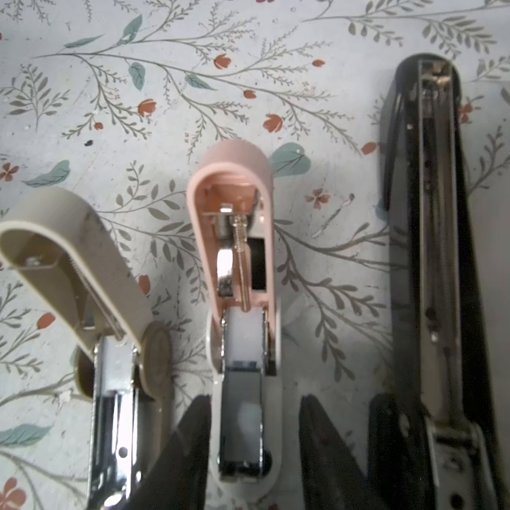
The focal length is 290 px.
1. distance camera the small pink stapler at (229, 195)
In centimeters, please. No need to be exact.
8 centimetres
2. how much sideways and how much vertical for the gripper to target the small pink stapler at (229, 195)
In centimeters, please. No need to be exact.
left: 1 centimetre; up: 6 centimetres
